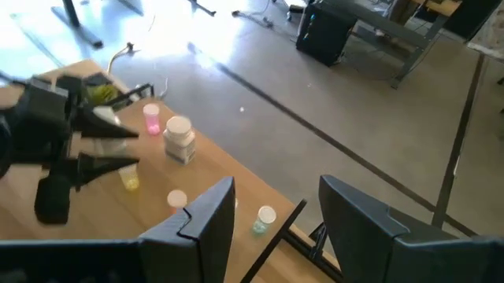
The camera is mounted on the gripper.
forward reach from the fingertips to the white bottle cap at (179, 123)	314 mm
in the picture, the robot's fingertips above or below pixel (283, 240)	Above
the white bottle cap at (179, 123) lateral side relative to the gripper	Left
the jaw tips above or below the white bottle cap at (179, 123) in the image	Below
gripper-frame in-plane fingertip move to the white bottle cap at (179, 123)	Left 140 mm; down 63 mm
